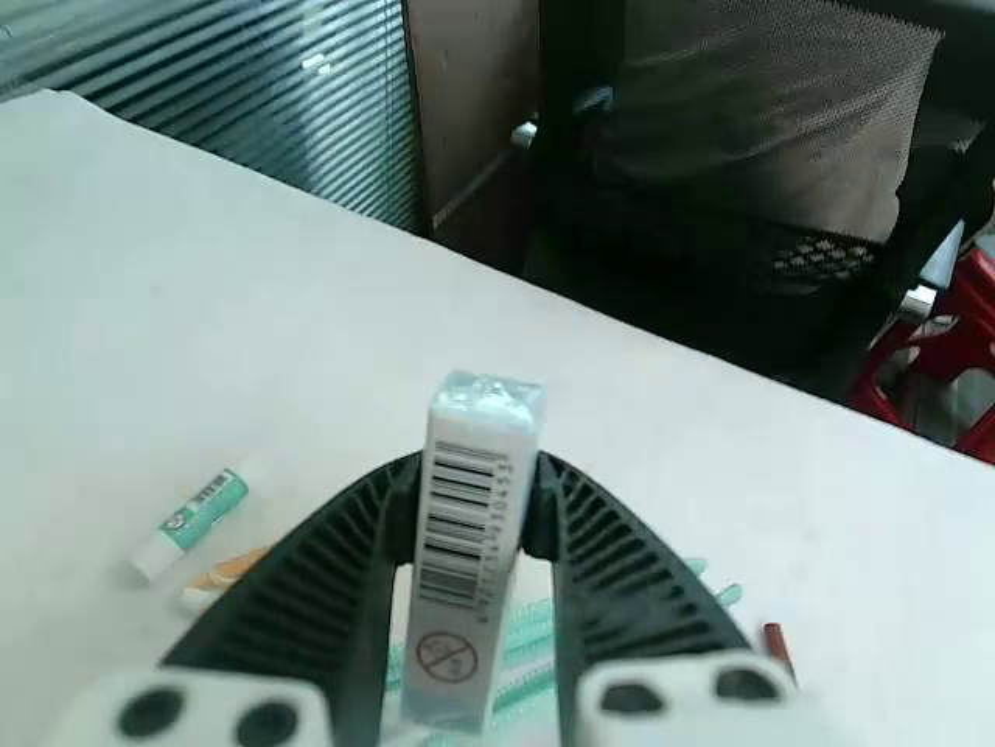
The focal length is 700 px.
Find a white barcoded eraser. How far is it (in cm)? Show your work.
Location: (467, 531)
Opposite edges: (416, 542), (515, 561)
Size in pixels = √((515 − 416)² + (561 − 542)²) = 101 px
True size ≈ 1.8 cm
Depth = focal length × true size ÷ size in pixels = 700 × 1.8 ÷ 101 = 12.5 cm
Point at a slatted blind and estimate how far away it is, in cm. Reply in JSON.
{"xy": [204, 77], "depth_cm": 96.7}
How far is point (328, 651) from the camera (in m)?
0.086
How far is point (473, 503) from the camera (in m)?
0.123
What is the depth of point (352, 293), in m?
0.550
